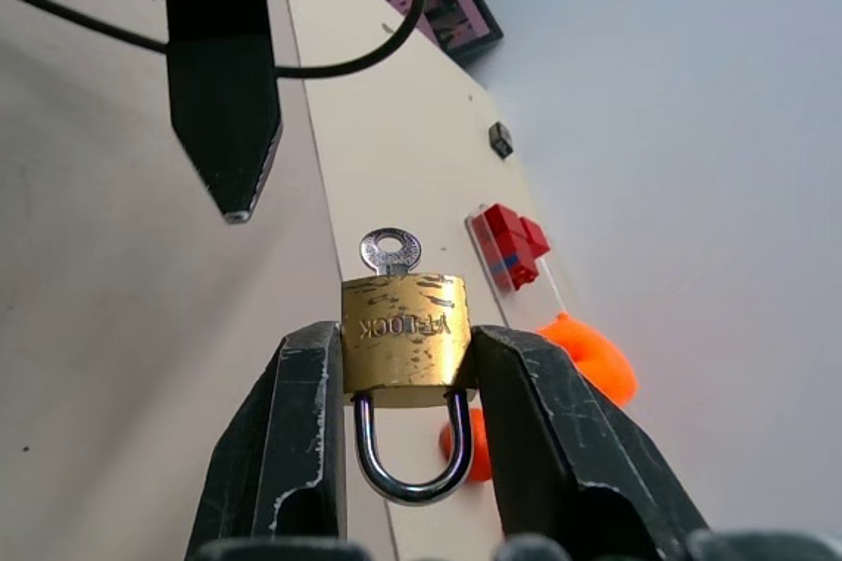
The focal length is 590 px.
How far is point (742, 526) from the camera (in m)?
0.51
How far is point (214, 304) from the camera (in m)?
0.26
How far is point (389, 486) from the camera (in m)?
0.10
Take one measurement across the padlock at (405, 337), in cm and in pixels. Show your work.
True size ≈ 5.4 cm
Edge pixels: (404, 231), (408, 503)
Apparent size = sqrt((408 - 404)^2 + (503 - 231)^2) = 272 px
